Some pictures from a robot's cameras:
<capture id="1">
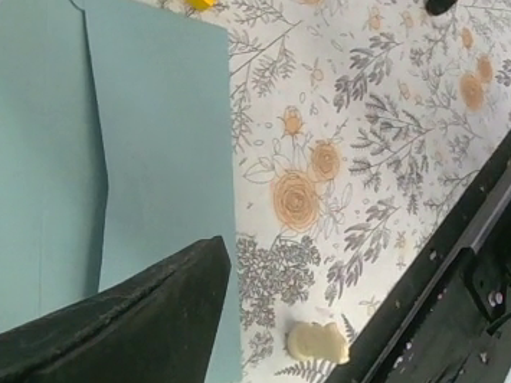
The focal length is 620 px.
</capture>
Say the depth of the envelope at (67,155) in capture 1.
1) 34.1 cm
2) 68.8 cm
1) 34.1 cm

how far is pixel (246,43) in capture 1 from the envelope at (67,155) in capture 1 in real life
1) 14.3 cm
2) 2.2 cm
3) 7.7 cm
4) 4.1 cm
1) 14.3 cm

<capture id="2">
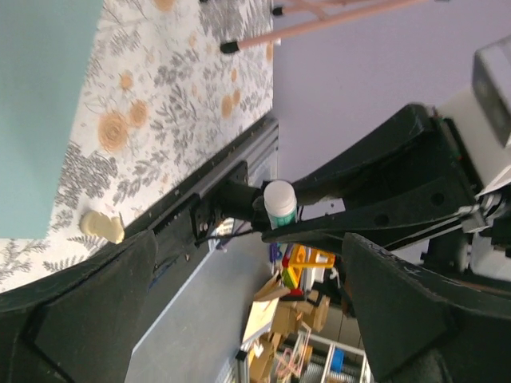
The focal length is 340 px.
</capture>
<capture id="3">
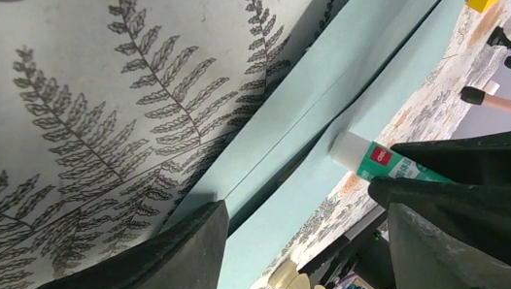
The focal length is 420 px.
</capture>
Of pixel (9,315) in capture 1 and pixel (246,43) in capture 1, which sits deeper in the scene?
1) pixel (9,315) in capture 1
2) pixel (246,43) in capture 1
2) pixel (246,43) in capture 1

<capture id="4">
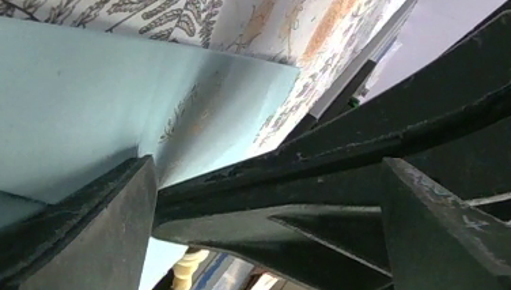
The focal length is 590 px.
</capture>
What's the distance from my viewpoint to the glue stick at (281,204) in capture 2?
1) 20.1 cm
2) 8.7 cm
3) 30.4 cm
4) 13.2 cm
1) 20.1 cm

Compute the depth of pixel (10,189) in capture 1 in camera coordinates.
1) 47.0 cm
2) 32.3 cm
2) 32.3 cm

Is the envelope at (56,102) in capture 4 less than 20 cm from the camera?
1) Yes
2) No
1) Yes

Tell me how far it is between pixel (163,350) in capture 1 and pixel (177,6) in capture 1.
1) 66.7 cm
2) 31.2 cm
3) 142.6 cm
2) 31.2 cm

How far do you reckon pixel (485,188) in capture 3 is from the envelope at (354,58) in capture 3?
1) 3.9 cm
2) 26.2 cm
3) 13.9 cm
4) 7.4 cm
4) 7.4 cm

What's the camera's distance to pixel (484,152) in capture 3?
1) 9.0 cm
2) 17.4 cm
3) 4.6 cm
2) 17.4 cm

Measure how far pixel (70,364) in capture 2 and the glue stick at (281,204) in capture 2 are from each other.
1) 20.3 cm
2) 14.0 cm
2) 14.0 cm

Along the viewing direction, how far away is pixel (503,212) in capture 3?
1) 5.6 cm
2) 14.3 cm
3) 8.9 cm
2) 14.3 cm

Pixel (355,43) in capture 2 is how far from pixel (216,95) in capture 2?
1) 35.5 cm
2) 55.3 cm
1) 35.5 cm

